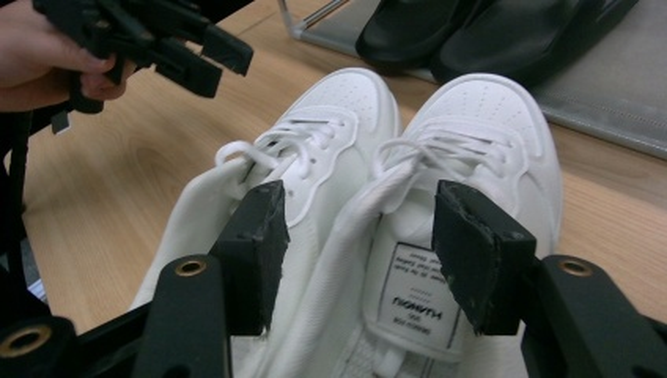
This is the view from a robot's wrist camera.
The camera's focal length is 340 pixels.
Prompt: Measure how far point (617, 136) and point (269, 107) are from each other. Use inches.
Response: 11.7 in

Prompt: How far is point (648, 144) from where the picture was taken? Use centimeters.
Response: 22.8 cm

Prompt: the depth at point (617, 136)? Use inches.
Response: 9.4 in

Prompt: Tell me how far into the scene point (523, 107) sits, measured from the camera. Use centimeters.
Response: 20.5 cm

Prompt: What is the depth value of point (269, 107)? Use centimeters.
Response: 36.1 cm

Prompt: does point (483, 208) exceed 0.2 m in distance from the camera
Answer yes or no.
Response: No

